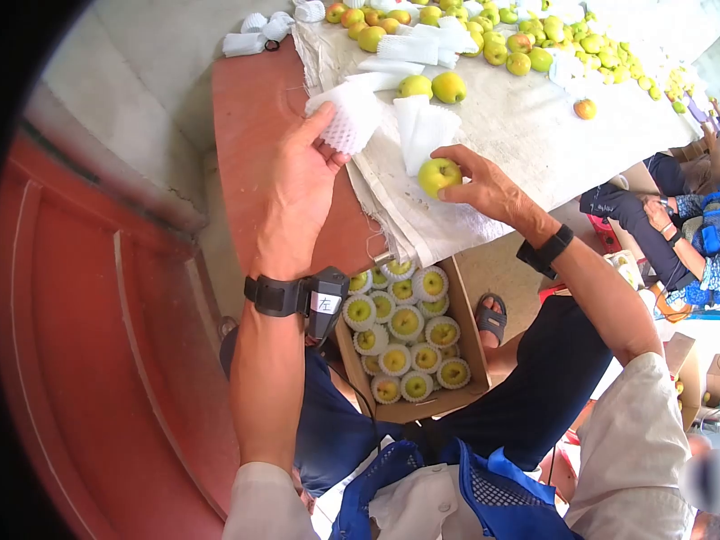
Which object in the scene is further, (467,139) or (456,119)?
(467,139)

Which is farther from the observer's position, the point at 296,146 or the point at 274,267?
the point at 274,267

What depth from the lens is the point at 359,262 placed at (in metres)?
0.41

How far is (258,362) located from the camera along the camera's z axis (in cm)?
25.5

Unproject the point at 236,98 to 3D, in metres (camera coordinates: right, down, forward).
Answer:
(-0.307, -0.392, 0.508)

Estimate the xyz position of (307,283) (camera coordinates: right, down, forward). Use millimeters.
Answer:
(-49, 12, 255)

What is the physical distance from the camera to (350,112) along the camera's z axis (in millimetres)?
243

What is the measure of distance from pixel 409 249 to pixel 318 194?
0.523 feet

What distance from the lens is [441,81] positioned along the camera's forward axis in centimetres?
41.1

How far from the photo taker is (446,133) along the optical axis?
345 mm

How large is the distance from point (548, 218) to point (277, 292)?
0.31 meters

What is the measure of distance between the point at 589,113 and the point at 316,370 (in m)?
0.79

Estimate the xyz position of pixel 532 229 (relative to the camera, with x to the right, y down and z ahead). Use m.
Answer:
(0.207, -0.051, 0.286)

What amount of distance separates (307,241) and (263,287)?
59 millimetres

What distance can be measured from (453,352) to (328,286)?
0.52 meters

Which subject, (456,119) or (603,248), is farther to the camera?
(603,248)

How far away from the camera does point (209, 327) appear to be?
2.416 ft

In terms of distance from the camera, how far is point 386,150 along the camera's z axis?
0.42 metres

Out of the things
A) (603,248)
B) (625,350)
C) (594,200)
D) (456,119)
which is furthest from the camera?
(603,248)

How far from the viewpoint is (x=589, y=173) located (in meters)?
0.42

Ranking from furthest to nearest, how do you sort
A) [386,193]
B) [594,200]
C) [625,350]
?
[594,200], [386,193], [625,350]

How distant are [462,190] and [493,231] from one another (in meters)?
0.12

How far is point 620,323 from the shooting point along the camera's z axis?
0.700 ft
